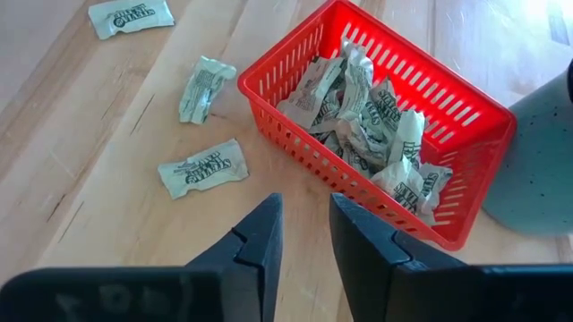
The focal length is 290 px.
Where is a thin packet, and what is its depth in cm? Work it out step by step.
Location: (216, 166)
Opposite edges: (165, 185), (242, 157)
Size in pixels = sqrt((242 - 165)^2 + (185 - 157)^2) = 82 px
Real size: about 5.3 cm
Distance from the camera = focal length * real size / size in pixels = 290 * 5.3 / 82 = 18.7 cm
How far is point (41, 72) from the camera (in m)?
0.205
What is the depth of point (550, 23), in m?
0.330
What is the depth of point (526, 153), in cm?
17.5
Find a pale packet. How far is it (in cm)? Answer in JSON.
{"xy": [213, 72], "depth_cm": 21.7}
